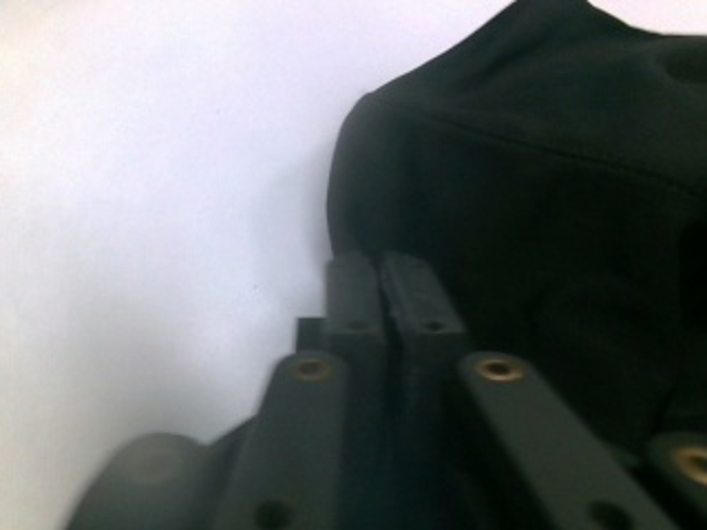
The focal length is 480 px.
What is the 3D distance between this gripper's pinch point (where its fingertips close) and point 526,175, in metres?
0.051

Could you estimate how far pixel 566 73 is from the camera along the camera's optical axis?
0.166 meters

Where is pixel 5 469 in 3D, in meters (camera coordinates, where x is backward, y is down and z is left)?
(-0.092, 0.041, 0.069)

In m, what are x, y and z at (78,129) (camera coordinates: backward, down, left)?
(-0.138, -0.040, 0.082)

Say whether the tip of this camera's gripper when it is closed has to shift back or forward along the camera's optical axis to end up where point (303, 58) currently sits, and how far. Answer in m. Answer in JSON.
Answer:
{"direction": "forward", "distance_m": 0.047}

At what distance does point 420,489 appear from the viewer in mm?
77

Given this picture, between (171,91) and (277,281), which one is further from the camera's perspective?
(171,91)

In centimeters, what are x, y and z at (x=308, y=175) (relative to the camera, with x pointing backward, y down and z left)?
(-13.2, -2.5, 1.3)

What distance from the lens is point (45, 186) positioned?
0.127 m

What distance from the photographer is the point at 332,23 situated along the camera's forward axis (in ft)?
0.562

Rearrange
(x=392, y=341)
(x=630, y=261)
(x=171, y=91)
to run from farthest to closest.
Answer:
(x=171, y=91)
(x=630, y=261)
(x=392, y=341)

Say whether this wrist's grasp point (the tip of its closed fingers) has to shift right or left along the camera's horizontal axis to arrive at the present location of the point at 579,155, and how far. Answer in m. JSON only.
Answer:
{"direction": "right", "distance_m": 0.054}

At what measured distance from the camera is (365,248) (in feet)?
0.357

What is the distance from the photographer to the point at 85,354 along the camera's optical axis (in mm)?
104

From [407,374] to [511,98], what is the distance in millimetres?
113

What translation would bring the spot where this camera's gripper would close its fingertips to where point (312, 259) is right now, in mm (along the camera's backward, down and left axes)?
(-7, -8, 14)

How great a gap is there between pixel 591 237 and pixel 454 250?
0.104ft

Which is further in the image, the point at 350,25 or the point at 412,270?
the point at 350,25

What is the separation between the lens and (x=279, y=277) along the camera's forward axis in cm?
11.8

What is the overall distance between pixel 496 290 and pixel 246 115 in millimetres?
91

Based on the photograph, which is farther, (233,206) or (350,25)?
(350,25)

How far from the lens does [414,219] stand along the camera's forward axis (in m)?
0.118

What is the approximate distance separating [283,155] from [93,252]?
0.057 m

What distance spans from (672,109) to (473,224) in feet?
0.270

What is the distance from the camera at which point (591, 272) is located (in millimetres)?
106

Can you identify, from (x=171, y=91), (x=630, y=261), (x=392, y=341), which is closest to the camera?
(x=392, y=341)

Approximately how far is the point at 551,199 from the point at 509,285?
0.097 ft
